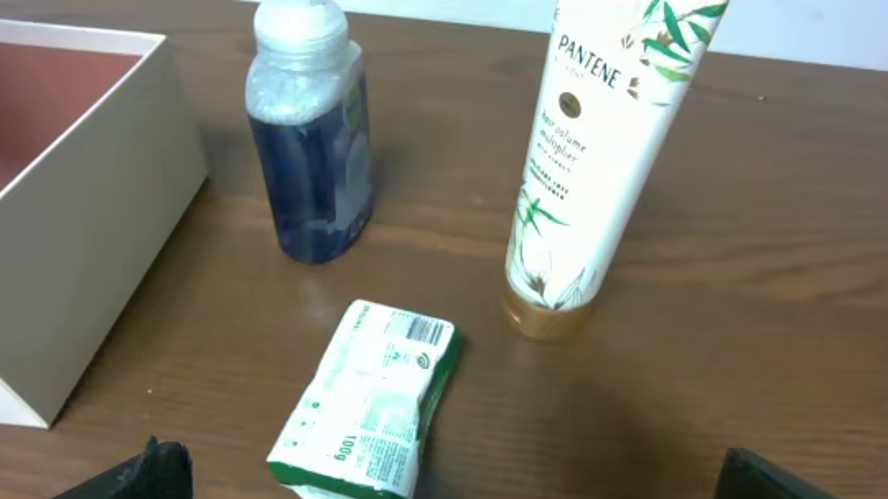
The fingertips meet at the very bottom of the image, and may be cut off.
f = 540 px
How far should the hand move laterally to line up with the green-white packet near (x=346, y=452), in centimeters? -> It's 3.8 centimeters to the left.
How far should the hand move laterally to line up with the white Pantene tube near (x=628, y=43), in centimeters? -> It's 5.5 centimeters to the right.
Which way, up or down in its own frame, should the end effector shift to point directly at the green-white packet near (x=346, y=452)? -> You'd move down.
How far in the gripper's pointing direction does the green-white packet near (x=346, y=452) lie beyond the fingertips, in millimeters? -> Roughly 83 millimeters.
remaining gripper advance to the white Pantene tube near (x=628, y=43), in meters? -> Close to 0.111 meters.
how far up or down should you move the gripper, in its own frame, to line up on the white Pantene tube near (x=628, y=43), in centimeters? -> You'd move 7.3 centimeters up.
